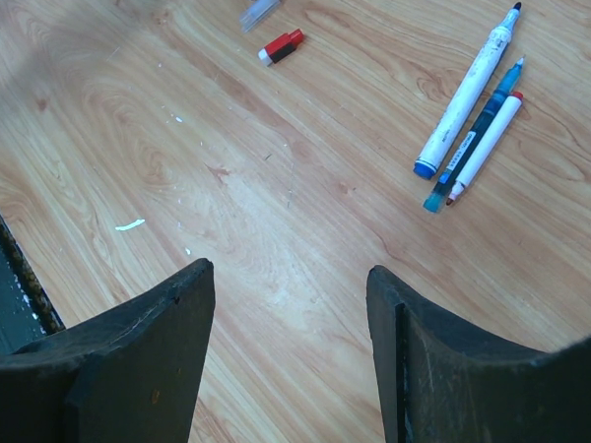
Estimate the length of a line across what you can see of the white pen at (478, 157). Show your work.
True size ~ 8.8 cm
Opposite edges: (448, 204), (520, 92)
Size in pixels = sqrt((520 - 448)**2 + (204 - 92)**2) = 133 px
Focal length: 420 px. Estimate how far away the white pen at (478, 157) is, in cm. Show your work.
Depth = focal length * true size / size in pixels = 420 * 8.8 / 133 = 27.8 cm
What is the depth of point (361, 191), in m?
0.310
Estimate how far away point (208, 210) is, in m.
0.356
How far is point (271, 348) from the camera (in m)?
0.309
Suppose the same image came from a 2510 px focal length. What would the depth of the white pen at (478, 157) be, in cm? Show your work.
Depth = focal length * true size / size in pixels = 2510 * 8.8 / 133 = 166.1 cm
